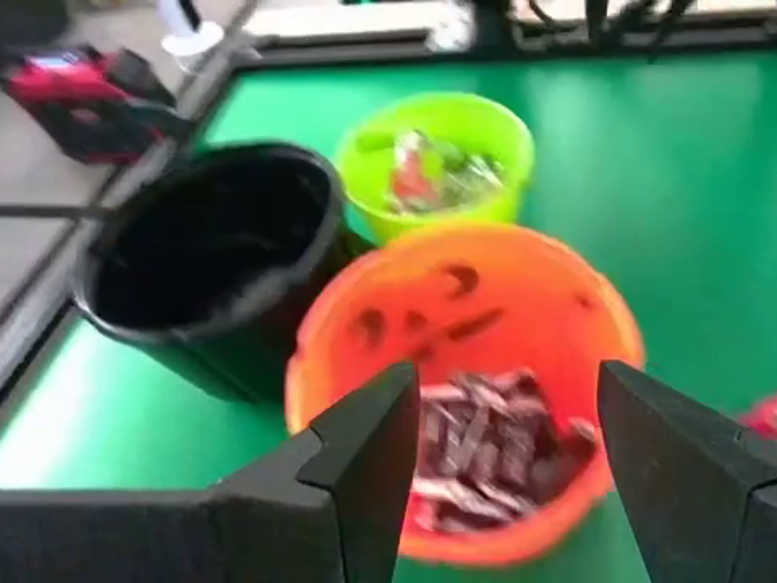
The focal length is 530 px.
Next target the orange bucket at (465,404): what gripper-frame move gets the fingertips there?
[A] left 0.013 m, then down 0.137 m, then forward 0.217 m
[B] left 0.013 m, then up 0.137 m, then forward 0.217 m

[A]

